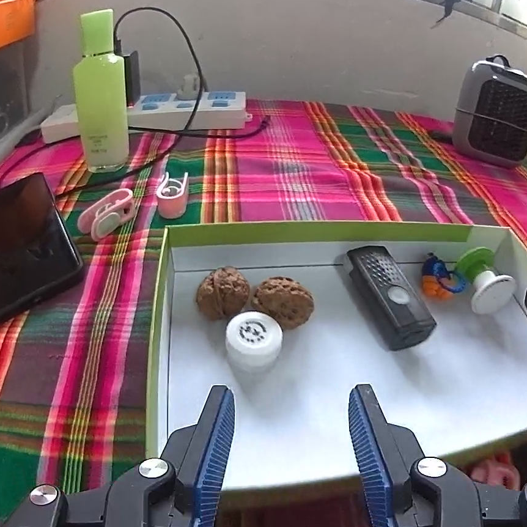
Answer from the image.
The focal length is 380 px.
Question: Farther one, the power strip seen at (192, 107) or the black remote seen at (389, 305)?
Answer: the power strip

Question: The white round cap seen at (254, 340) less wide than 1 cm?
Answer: nope

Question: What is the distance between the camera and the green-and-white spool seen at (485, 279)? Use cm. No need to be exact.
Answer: about 21 cm

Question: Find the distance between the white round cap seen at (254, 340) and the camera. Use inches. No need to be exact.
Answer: about 7 in

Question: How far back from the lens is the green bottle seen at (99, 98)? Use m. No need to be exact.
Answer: about 0.26 m

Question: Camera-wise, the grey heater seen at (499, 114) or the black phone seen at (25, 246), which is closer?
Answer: the black phone

